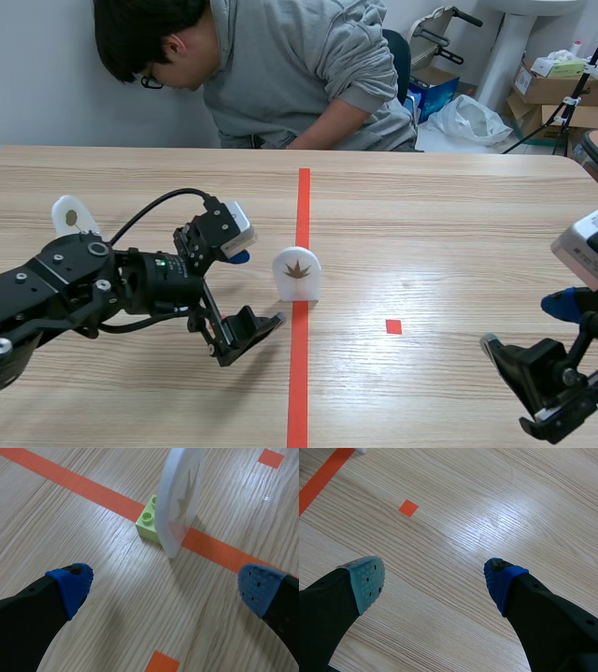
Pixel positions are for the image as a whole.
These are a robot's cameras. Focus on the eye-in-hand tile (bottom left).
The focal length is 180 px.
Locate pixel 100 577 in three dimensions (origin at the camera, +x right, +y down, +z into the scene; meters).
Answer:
(-0.046, 0.012, 0.166)

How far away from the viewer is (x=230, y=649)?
0.139m

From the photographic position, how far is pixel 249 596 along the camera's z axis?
101 mm

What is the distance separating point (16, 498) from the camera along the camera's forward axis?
0.201 meters

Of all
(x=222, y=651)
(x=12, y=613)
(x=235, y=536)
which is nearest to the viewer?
(x=12, y=613)

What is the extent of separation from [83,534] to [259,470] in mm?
184

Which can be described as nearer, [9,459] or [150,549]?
[150,549]

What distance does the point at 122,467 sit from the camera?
19.7 cm

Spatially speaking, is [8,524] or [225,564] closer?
[225,564]

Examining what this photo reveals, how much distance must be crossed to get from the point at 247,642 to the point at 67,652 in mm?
144

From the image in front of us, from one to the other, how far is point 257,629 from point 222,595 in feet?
0.119

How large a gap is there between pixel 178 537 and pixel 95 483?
4.63 inches

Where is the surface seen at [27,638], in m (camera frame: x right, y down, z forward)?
(-0.047, 0.029, 0.069)

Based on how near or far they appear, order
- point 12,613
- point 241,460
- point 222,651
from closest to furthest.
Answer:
point 12,613, point 222,651, point 241,460

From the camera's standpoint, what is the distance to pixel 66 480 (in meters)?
0.200

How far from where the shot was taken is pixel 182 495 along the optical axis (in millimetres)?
106

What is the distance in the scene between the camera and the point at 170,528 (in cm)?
11.1

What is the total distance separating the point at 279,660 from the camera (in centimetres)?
13.4

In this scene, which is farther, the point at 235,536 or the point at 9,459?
the point at 9,459

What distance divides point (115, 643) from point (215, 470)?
18.9 cm

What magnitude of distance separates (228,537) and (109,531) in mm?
110

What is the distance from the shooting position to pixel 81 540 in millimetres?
178

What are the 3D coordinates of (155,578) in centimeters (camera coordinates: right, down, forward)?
(0.4, 1.2, 16.0)
